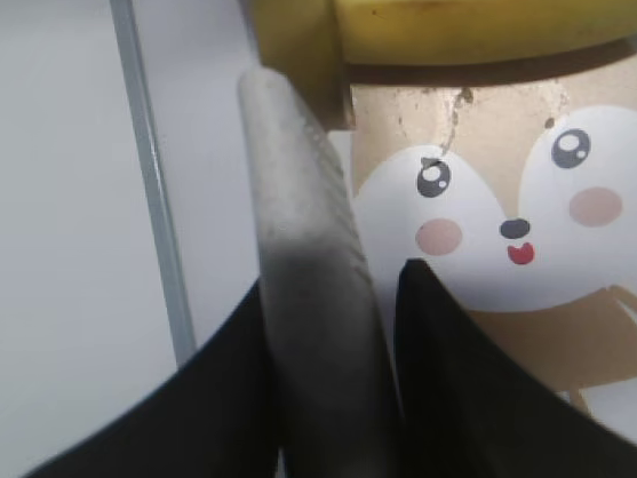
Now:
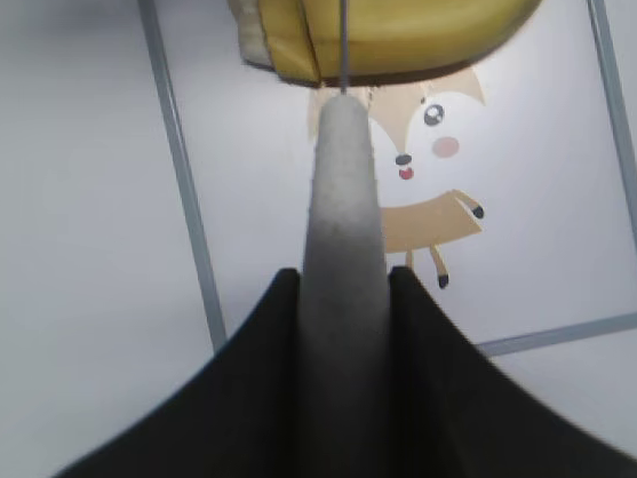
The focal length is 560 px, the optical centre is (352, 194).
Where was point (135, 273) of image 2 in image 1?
[106, 398]
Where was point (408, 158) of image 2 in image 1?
[525, 226]
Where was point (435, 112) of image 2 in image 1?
[573, 143]
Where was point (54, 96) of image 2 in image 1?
[4, 141]
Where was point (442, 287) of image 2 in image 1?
hidden
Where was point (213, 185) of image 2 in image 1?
[208, 270]
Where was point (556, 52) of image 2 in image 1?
out of view
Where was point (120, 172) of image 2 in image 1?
[85, 247]
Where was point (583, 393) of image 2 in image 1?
out of view
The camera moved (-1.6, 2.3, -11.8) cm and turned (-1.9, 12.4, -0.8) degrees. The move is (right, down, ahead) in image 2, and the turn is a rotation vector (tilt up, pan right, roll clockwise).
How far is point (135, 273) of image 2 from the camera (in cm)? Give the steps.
Same point in image 1: (106, 398)
Lens distortion: small
With the camera's turn undone = (106, 398) rotated by (1.9, -12.4, 0.8) degrees = (-55, 398)
Disparity in x = -55 - 135 = -190 px
Pixels from centre = -55 - 352 = -407 px
Depth = (focal length * move right - pixels from centre * move ahead) / disparity = (560 * (-1.6) - (-407) * (-11.8)) / (-190) = (-896 - 4802.6) / (-190) = -5698.6 / (-190) = 30.0 cm
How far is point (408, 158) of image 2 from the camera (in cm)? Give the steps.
Same point in image 1: (525, 226)
Lens distortion: small
With the camera's turn undone = (525, 226) rotated by (1.9, -12.4, 0.8) degrees = (398, 208)
Disparity in y = 208 - 158 = 50 px
Pixels from centre = 208 - 194 = 14 px
Depth = (focal length * move down - pixels from centre * move ahead) / disparity = (560 * 2.3 - 14 * (-11.8)) / 50 = (1288 - (-165.2)) / 50 = 1453.2 / 50 = 29.1 cm
